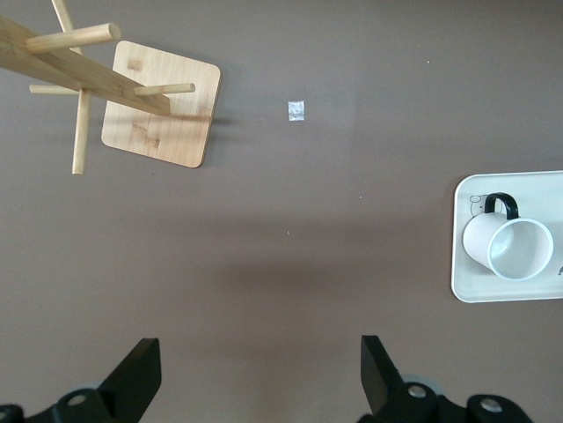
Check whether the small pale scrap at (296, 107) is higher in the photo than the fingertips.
yes
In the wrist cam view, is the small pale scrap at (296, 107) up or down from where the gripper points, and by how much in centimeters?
19.7 cm up
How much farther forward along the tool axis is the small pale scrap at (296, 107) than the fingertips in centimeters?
38.9 cm
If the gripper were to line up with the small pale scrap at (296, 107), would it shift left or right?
right
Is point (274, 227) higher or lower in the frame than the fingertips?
higher
